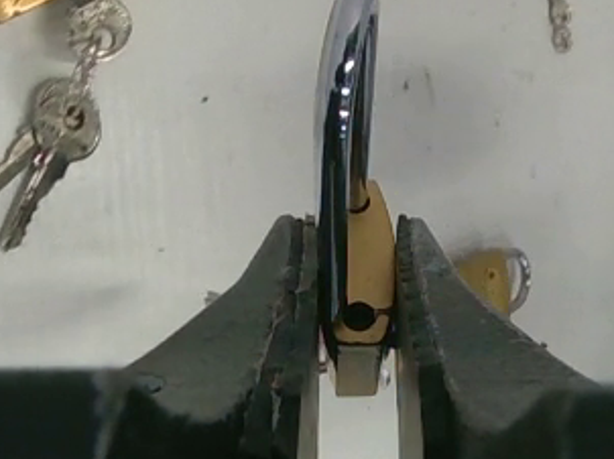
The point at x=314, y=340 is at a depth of 4.0 inches.
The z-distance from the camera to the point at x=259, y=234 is 10.6 inches.
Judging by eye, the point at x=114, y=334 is 9.2 inches from the camera.
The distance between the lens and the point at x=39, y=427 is 1.4 inches.
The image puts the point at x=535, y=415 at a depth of 1.5 inches.
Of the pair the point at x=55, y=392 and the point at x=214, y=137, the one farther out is the point at x=214, y=137.
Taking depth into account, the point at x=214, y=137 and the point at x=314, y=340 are 6.3 inches apart.
